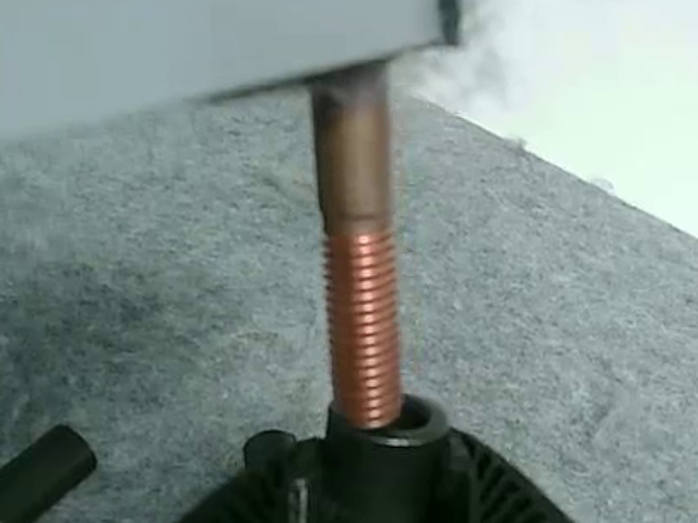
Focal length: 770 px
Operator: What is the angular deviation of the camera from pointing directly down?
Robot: 56 degrees
